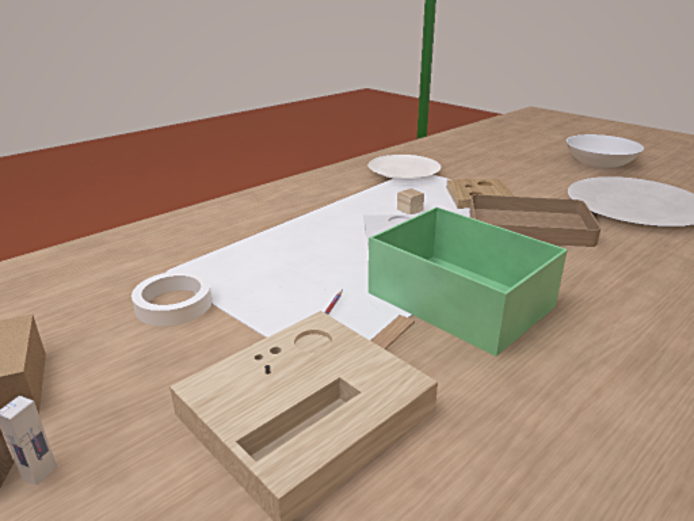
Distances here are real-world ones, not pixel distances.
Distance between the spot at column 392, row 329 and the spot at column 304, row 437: 23.2 cm
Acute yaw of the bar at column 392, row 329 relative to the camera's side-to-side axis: 54 degrees
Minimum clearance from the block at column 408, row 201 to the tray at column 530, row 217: 8.4 cm
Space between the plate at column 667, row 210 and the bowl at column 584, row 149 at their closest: 6.2 cm
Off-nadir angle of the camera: 62 degrees
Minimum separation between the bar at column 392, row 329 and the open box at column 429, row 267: 1.1 cm
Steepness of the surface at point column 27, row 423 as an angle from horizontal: 90 degrees
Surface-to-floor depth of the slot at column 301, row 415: 2.8 cm
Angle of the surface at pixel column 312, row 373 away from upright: 90 degrees
